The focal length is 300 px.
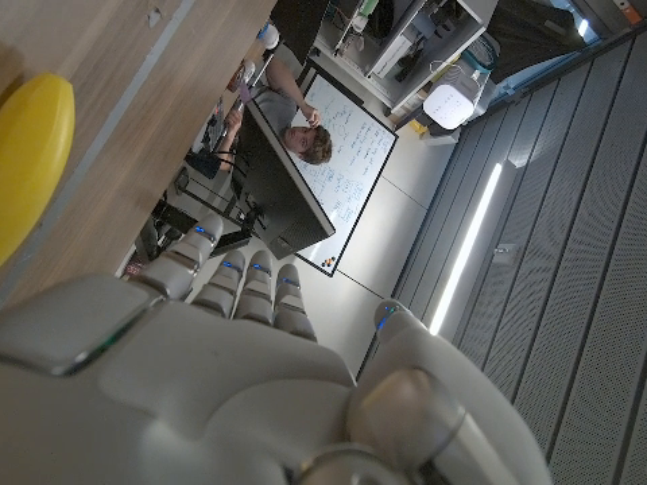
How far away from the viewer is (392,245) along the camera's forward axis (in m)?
2.67

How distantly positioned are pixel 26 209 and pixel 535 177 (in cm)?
229.9

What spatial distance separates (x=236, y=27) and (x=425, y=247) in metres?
2.35

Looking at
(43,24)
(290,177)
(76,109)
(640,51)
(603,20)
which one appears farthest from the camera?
(603,20)

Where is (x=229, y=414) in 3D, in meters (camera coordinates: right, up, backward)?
(-0.018, -0.030, -0.056)

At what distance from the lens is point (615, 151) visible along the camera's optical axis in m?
1.53

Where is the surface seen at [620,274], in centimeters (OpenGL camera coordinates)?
(122.8, -12.3, -127.0)

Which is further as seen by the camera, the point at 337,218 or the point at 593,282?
the point at 337,218

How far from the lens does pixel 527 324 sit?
1.51 meters

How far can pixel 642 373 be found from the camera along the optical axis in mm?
1072

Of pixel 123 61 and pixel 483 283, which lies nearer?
pixel 123 61

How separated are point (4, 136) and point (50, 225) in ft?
0.42

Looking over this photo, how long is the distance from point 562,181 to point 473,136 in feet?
3.69

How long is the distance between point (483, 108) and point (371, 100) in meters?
0.85

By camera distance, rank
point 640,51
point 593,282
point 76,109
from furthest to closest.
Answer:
point 640,51
point 593,282
point 76,109

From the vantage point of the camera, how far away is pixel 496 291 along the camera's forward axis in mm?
1756

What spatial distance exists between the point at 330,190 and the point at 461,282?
42.16 inches

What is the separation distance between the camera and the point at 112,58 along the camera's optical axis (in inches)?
8.94

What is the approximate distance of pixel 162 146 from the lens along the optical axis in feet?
1.34

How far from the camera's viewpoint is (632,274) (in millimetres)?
1236

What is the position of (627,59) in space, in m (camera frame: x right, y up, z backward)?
(1.673, 0.928, -1.721)

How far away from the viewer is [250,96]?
0.77 m

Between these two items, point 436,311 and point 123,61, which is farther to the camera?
point 436,311
